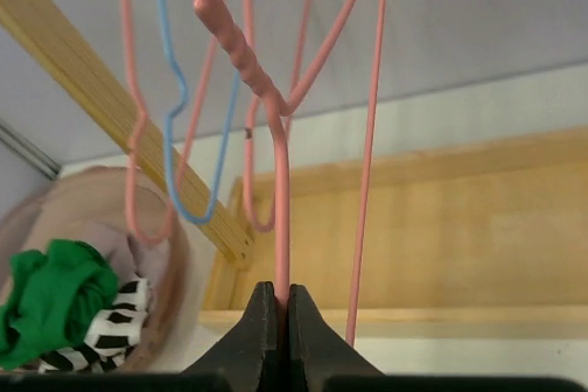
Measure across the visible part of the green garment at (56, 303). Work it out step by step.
True size ≈ 15.4 cm
Edge pixels: (42, 354), (73, 242)
Apparent size = √((73 − 42)² + (354 − 242)²) = 116 px
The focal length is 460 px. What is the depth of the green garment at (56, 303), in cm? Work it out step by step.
Distance = focal length × true size / apparent size = 460 × 15.4 / 116 = 61.1 cm
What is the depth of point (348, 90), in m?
0.74
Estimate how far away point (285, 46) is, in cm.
67.9
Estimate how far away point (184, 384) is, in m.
0.03
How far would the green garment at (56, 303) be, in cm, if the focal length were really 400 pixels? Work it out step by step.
Distance = focal length × true size / apparent size = 400 × 15.4 / 116 = 53.1 cm
